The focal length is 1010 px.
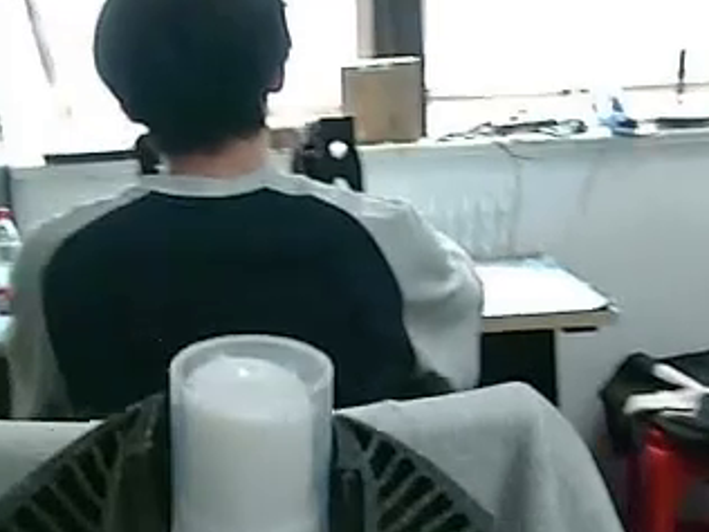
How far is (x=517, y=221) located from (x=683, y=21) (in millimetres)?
696

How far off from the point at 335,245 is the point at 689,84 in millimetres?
2069

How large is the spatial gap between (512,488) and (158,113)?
54.6 centimetres

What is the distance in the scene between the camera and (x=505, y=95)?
110.47 inches

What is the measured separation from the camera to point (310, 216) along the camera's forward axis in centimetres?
100.8

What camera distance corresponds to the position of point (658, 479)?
2.143 meters

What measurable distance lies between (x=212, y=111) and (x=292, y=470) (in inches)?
36.02

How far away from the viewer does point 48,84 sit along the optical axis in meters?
2.676

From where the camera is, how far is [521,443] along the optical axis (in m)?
0.683

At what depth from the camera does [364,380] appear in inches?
39.60

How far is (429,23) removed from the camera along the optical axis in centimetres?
278.2

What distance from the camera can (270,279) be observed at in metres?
0.985

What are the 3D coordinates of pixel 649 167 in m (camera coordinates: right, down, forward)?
(0.771, -0.259, 2.717)

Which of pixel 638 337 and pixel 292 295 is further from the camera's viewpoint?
pixel 638 337

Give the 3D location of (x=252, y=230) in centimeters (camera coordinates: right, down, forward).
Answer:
(-10.1, -3.5, 99.2)

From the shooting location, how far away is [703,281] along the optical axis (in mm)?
2754

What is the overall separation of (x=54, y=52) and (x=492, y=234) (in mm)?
1270

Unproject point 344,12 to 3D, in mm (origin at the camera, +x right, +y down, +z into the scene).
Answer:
(-29, -698, 2789)

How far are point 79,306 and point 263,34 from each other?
13.05 inches
